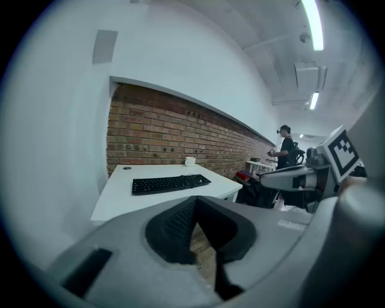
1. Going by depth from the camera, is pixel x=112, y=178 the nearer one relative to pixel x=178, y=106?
yes
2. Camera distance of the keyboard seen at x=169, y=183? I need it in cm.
46.6 cm
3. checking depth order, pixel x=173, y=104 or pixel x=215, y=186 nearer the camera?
pixel x=215, y=186
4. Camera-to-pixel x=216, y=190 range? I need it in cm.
50.0 cm
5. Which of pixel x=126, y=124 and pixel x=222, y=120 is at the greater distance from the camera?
pixel x=222, y=120
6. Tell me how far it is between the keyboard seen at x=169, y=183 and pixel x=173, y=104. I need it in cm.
73.3 cm
